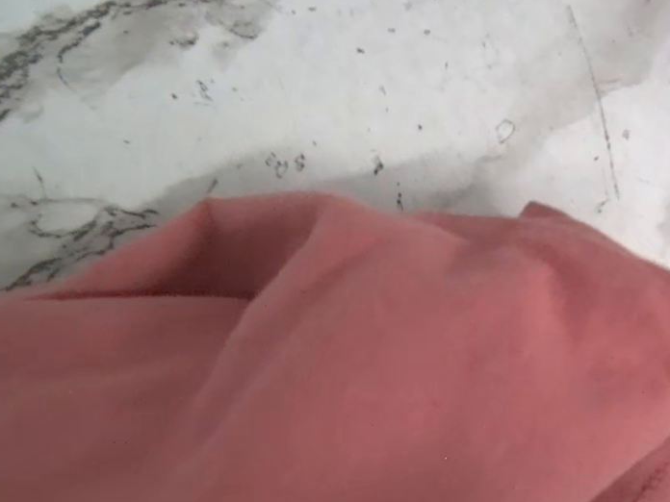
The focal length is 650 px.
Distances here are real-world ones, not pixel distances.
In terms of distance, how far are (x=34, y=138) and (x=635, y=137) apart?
0.505ft

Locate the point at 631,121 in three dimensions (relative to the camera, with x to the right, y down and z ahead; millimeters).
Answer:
(82, -33, 174)

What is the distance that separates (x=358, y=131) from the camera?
0.175 meters

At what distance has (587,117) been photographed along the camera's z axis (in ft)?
0.573

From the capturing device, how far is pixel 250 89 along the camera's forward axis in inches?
7.05

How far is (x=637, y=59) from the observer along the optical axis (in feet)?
0.589

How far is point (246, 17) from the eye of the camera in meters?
0.185

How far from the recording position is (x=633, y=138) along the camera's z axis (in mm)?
172

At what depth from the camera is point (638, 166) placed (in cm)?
17.0

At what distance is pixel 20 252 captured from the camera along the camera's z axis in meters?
0.167

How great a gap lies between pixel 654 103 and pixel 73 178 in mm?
152

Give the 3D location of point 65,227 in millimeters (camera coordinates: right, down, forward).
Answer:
(-62, -3, 169)

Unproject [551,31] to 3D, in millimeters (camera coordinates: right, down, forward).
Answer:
(61, -56, 183)

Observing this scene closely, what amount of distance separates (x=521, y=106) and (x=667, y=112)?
0.041 m

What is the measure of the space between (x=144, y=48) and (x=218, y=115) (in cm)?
2.5

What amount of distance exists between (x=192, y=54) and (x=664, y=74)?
128 millimetres

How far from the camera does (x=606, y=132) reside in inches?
6.81
